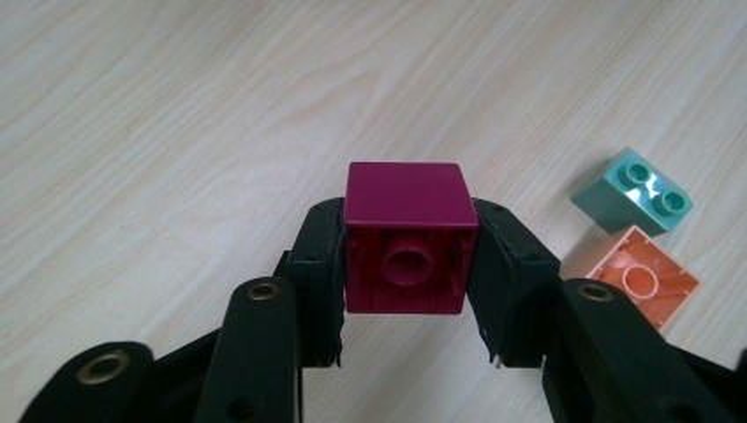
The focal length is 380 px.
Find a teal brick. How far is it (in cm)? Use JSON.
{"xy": [633, 198], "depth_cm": 14.8}
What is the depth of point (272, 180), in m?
0.188
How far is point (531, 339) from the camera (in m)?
0.079
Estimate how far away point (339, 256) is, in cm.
8.5
